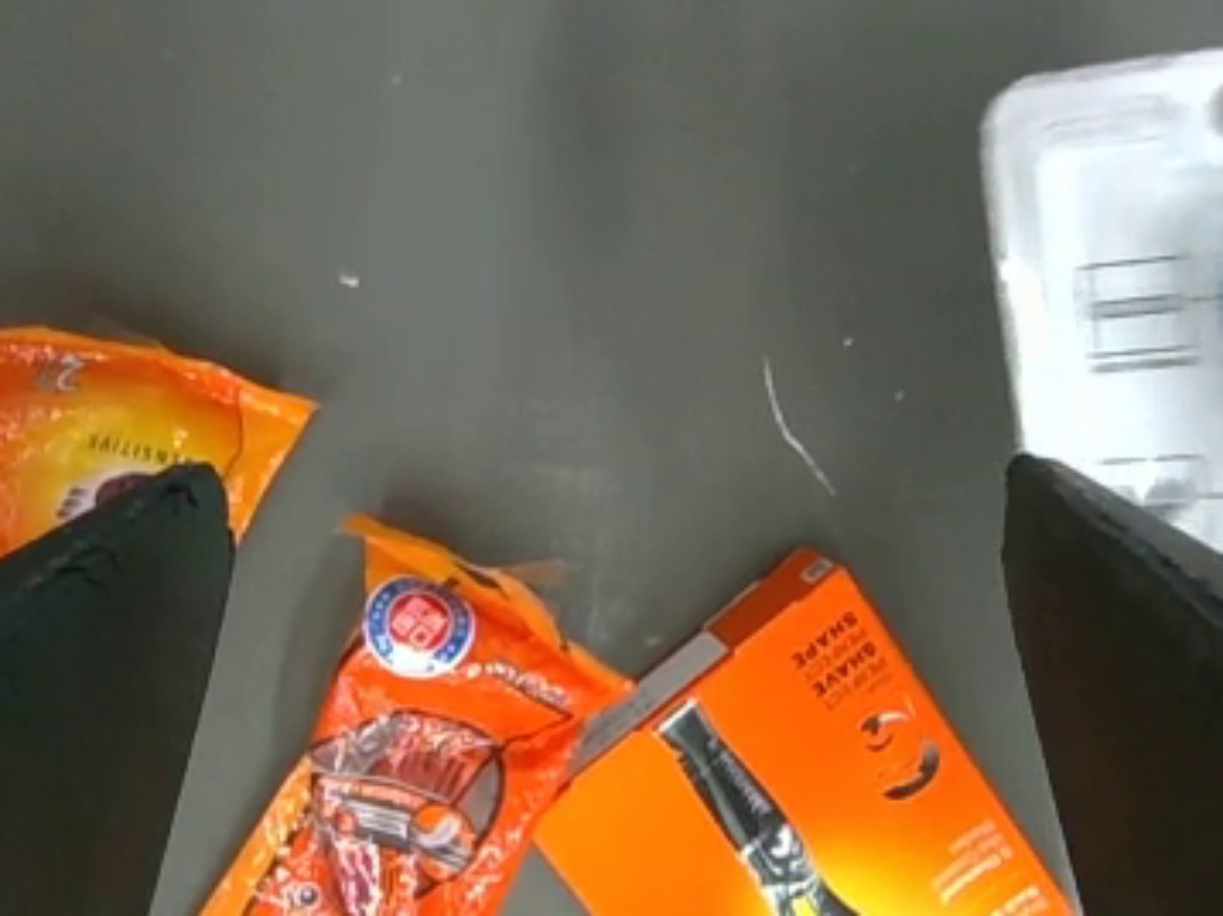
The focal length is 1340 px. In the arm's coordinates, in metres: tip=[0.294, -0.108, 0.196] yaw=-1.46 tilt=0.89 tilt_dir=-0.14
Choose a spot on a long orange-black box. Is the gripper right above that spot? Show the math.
Long orange-black box: pixel (842, 886)
Going straight down, the gripper lands at: (403, 394)
Gap right in the image: about 0.107 m
Gap up in the image: about -0.126 m
Image right, in the arm's axes = (cos(yaw), sin(yaw)) = (cos(-1.46), sin(-1.46)) = (0.111, -0.994)
Image up, in the arm's axes = (-sin(yaw), cos(yaw)) = (0.994, 0.111)
Move = gap right * image right + gap up * image up = 0.107 * (0.111, -0.994) + (-0.126) * (0.994, 0.111) = (-0.113, -0.120) m
Goal = tip + move = (0.294, -0.108) + (-0.113, -0.120) = (0.181, -0.228) m
Length of the move = sqrt((-0.113)^2 + (-0.120)^2) = 0.165 m
Lined up (within 0.02 m)? 0.165 >= 0.02, so no
